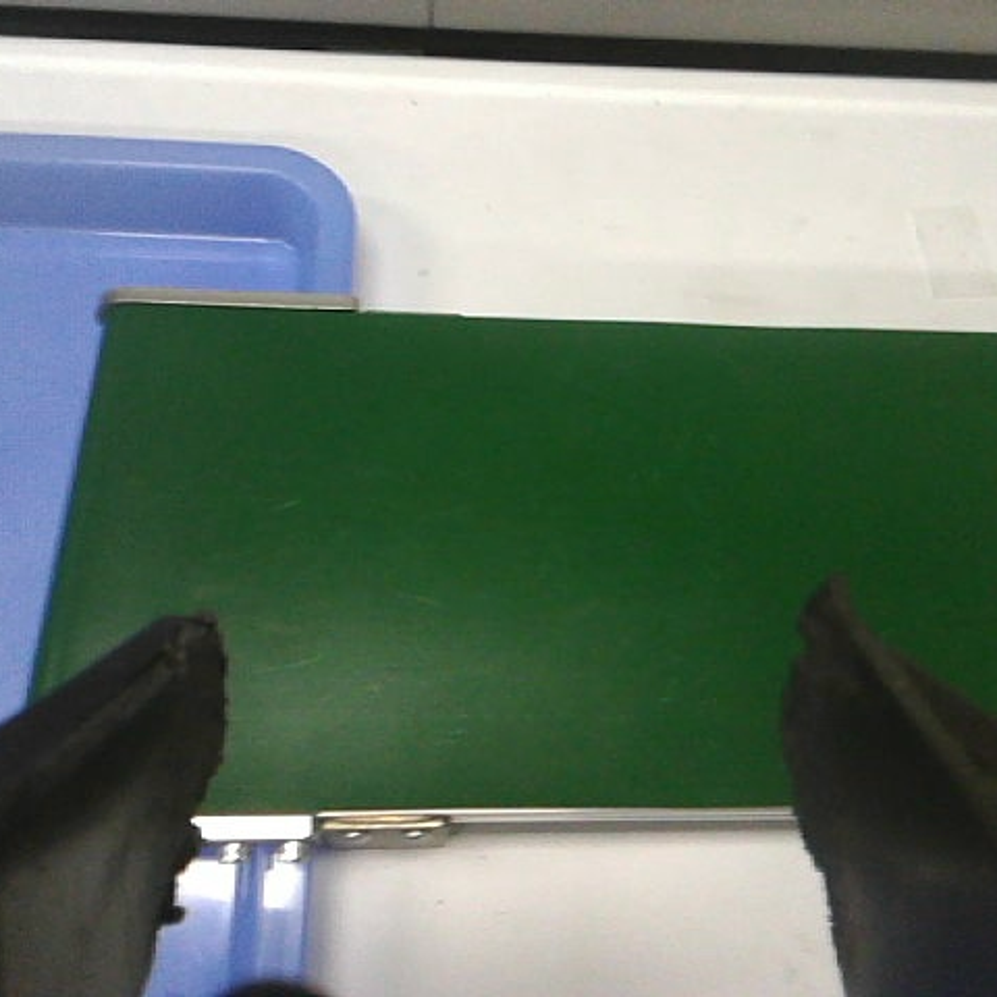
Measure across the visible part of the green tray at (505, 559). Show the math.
Actual size ≈ 14.6 cm
Edges: (609, 325), (609, 806)
Apparent size = 806 − 325 = 481 px
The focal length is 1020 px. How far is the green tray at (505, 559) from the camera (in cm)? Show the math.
Depth = focal length × actual size ÷ apparent size = 1020 × 14.6 ÷ 481 = 31.0 cm
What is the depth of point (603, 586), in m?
0.292
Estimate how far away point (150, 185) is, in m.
0.389
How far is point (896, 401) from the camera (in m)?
0.325
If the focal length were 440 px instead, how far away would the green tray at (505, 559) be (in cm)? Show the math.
Depth = focal length × actual size ÷ apparent size = 440 × 14.6 ÷ 481 = 13.4 cm
